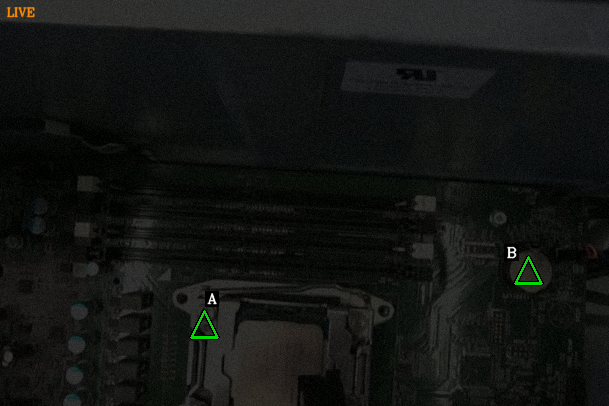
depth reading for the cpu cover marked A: 193 mm
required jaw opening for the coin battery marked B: 23 mm
